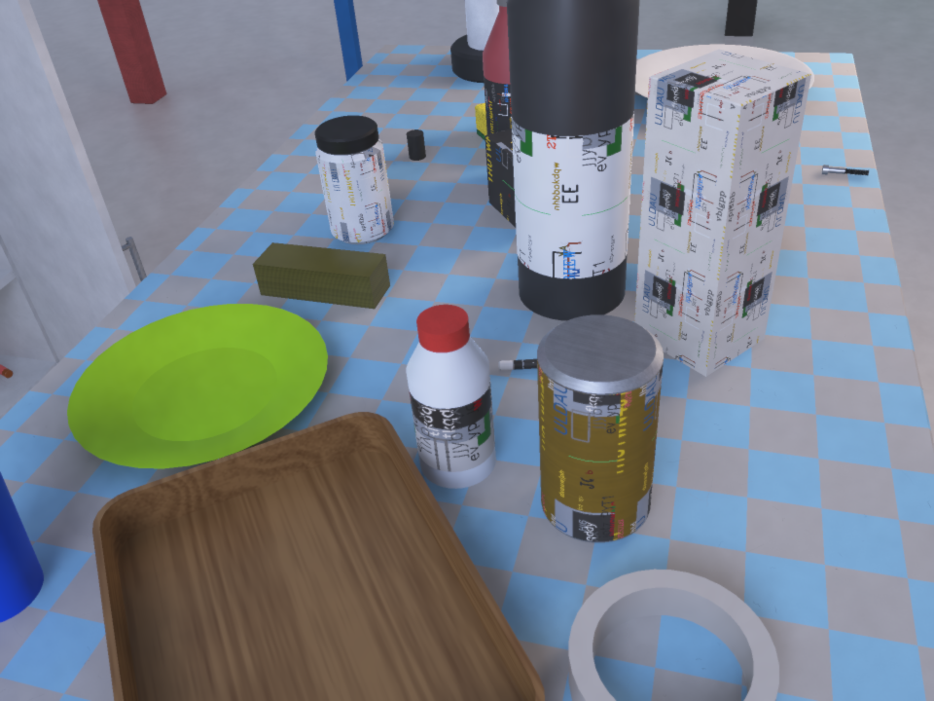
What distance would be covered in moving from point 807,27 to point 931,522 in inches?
144.43

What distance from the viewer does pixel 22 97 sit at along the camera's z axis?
1.17 metres

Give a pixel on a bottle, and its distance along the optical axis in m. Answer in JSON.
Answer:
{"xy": [450, 400], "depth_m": 0.492}

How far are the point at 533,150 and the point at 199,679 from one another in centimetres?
39.4

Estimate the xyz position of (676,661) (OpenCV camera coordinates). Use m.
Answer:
(0.107, 0.159, 0.432)

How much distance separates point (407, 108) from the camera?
3.427ft

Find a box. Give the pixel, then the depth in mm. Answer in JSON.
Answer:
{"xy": [715, 202], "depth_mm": 527}

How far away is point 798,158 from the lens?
2.831ft

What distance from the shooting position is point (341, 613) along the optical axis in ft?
1.53

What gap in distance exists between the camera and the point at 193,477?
518 mm

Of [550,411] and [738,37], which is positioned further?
[738,37]

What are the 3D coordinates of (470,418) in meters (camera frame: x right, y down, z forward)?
(0.002, 0.040, 0.504)

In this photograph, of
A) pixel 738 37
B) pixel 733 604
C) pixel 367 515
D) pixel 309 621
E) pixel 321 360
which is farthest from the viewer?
pixel 738 37

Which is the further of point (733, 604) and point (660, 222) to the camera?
point (660, 222)

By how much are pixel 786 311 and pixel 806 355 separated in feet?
0.18

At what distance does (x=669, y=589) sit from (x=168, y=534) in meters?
0.30

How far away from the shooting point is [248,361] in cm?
65.2

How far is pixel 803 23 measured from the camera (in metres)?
3.67

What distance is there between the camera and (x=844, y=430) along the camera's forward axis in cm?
55.2
